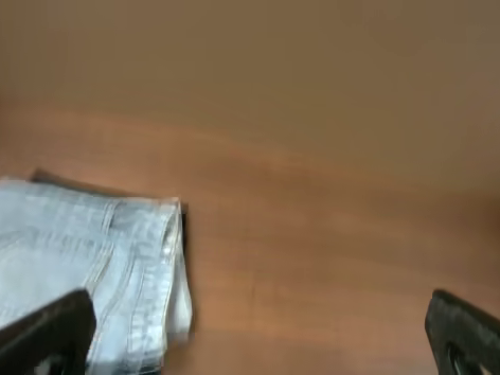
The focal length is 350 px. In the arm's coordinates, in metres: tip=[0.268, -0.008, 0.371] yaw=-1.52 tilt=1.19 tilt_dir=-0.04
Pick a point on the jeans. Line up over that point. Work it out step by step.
Jeans: pixel (63, 259)
Going straight down, the gripper lands: below the picture
Gap right in the picture ≈ -0.183 m
Gap up in the picture ≈ 0.175 m
Picture right, in the arm's axes = (cos(yaw), sin(yaw)) = (cos(-1.52), sin(-1.52)) = (0.051, -0.999)
Picture up, in the arm's axes = (-sin(yaw), cos(yaw)) = (0.999, 0.051)
Move = gap right × picture right + gap up × picture up = -0.183 × (0.051, -0.999) + 0.175 × (0.999, 0.051) = (0.165, 0.192) m
Target = tip + move = (0.268, -0.008) + (0.165, 0.192) = (0.433, 0.184) m
Distance to move = √(0.165² + 0.192²) = 0.253 m
Lined up before the move (within 0.02 m)? 0.253 ≥ 0.02, so no
